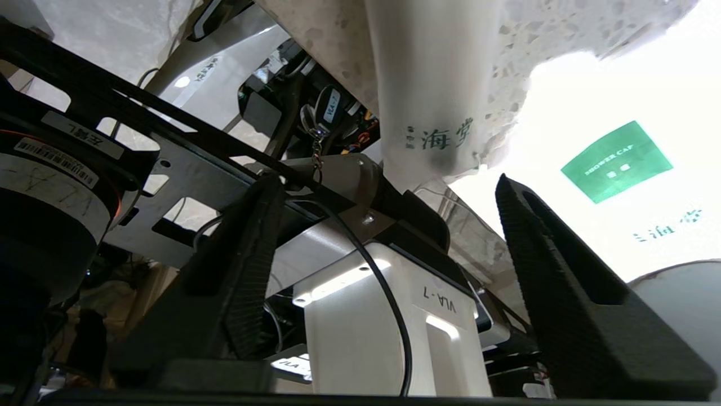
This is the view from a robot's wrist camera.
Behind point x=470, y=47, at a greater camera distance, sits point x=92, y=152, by 113 mm.
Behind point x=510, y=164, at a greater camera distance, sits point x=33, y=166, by 45 mm.
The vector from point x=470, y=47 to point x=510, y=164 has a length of 62 mm.
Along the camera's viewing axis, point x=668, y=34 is 109 mm out.
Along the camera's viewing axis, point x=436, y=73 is 101 mm out.
